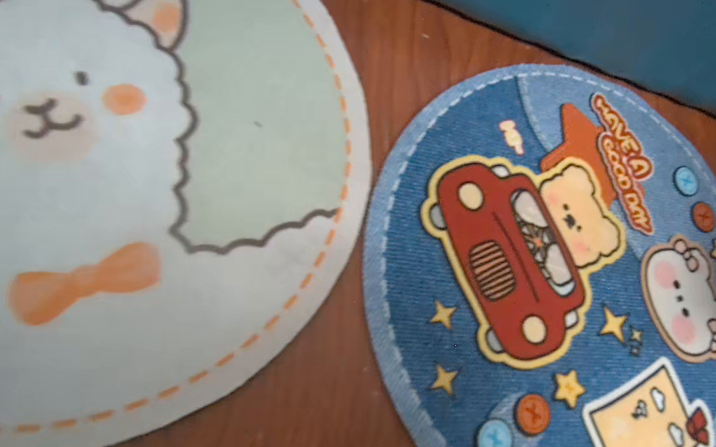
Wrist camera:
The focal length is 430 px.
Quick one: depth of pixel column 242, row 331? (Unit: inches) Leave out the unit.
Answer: 5
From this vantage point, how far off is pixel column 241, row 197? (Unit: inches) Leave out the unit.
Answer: 6
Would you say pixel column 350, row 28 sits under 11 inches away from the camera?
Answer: Yes
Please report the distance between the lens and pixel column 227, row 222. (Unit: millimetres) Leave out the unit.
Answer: 145
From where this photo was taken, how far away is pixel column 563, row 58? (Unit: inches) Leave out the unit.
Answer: 7
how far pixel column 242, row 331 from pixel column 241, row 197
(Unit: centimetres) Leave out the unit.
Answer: 4
